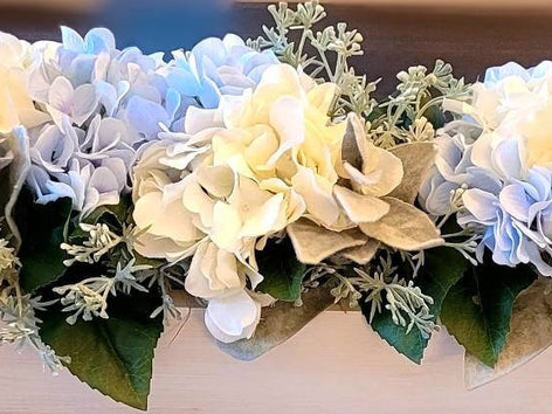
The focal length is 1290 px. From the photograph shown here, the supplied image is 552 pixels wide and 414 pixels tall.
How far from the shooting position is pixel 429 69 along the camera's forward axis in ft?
3.41

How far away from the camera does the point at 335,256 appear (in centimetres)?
62

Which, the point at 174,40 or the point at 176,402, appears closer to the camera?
the point at 176,402

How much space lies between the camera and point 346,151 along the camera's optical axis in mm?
624

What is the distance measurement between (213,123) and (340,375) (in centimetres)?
14

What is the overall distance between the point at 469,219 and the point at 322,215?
0.07 metres

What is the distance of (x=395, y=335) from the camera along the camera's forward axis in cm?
61

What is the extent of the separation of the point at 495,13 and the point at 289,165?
605 millimetres

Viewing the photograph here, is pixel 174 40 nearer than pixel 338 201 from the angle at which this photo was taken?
No

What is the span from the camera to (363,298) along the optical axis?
2.05 ft

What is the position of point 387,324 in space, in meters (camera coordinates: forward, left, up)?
(0.62, -0.05, -0.06)

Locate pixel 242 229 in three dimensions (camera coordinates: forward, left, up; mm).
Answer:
(584, 14, -10)

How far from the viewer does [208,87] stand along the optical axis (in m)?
0.66

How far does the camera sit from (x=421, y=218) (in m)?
0.61

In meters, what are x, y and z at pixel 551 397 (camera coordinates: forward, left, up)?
(0.65, -0.14, -0.10)

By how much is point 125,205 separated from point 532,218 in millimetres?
193

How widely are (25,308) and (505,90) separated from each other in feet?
0.83

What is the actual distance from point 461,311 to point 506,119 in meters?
0.09

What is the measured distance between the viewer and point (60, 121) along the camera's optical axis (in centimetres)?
63

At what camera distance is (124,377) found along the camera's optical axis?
621 mm
